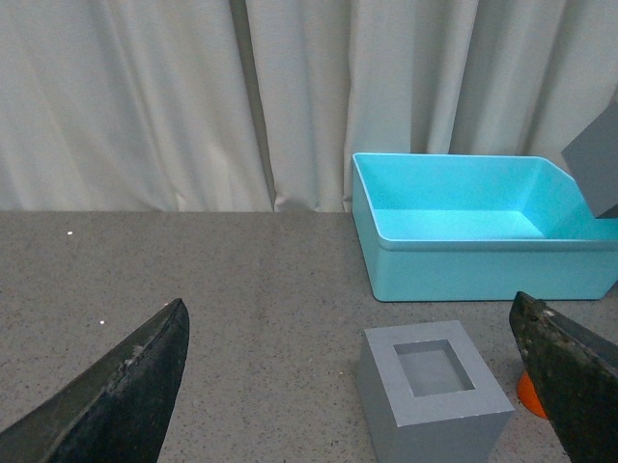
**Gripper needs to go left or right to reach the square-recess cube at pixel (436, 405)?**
The square-recess cube at pixel (436, 405)? right.

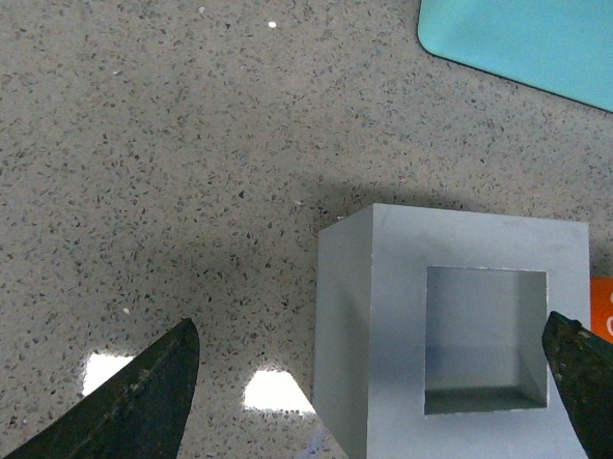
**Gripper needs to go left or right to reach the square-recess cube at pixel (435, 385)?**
The square-recess cube at pixel (435, 385)? right.

